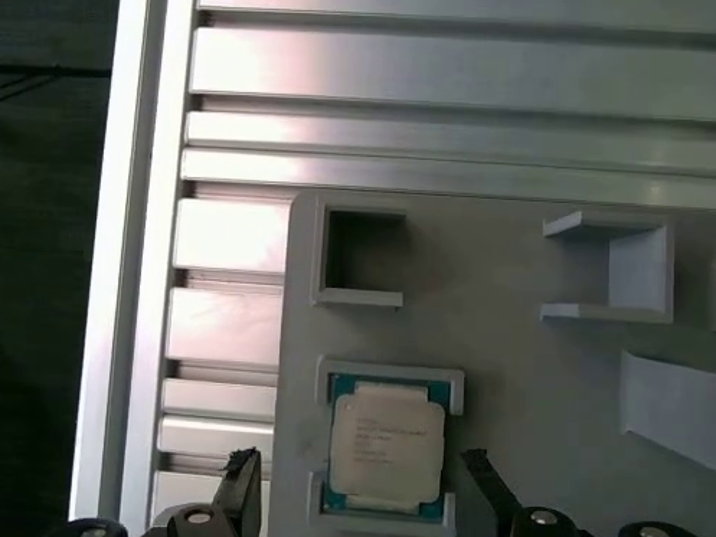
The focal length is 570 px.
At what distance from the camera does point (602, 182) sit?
251 mm

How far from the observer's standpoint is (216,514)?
0.354 ft

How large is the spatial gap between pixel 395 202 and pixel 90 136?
3.429ft

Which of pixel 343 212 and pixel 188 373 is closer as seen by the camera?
pixel 343 212

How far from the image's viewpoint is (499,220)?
24.5 centimetres

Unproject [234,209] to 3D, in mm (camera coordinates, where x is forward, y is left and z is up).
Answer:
(250, 55, 26)

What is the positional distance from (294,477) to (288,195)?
0.120m

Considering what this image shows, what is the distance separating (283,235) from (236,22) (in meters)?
0.103

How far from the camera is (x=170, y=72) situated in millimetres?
252

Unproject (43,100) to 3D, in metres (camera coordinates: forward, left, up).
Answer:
(1.107, 0.639, 0.343)

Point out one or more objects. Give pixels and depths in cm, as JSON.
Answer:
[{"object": "cpu", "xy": [386, 447], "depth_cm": 22.4}]

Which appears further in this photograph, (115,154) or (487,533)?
(115,154)

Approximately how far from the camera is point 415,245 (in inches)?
9.61

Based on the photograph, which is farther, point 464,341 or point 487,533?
point 464,341

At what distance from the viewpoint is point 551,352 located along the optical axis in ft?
0.794

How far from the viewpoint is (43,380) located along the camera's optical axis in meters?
1.068

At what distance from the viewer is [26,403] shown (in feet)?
3.497

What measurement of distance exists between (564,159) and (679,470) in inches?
5.35
